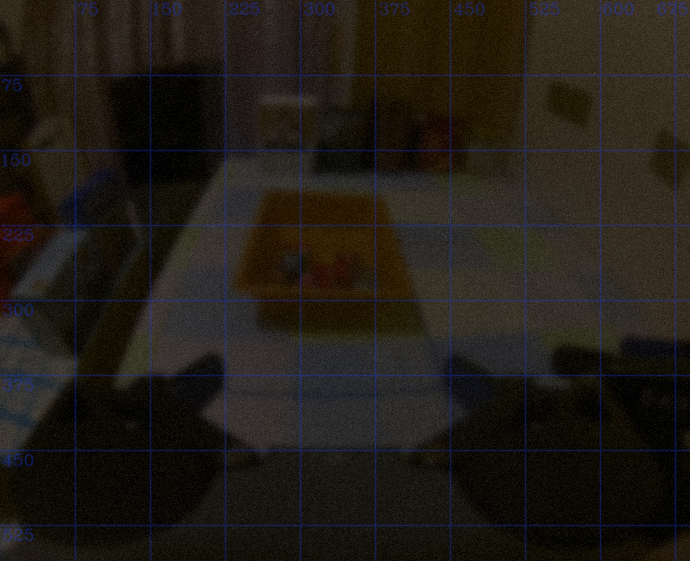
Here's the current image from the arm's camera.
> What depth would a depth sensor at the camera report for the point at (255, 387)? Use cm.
34.8 cm
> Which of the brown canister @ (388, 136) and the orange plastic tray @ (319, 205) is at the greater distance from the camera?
the brown canister
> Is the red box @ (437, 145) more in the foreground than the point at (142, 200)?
yes
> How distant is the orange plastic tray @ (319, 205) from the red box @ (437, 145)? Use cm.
42.5 cm
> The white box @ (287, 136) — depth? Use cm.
71.8 cm
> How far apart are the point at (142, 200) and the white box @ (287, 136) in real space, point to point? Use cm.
60.7 cm
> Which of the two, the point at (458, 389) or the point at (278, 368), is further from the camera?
the point at (278, 368)
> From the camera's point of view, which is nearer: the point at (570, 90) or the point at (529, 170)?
the point at (570, 90)
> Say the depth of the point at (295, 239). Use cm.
57.7 cm
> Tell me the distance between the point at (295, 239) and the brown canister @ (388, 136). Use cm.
39.9 cm
